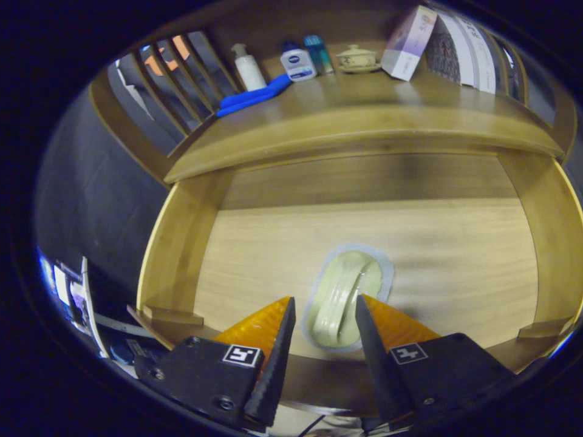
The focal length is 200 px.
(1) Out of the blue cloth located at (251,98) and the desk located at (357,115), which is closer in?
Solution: desk
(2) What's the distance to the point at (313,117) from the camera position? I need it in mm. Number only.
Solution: 182
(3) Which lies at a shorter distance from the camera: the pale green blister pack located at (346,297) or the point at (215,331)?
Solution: pale green blister pack located at (346,297)
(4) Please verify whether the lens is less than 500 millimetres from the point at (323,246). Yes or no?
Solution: yes
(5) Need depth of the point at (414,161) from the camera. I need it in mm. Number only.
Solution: 235
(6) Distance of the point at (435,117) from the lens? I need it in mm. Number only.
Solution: 117
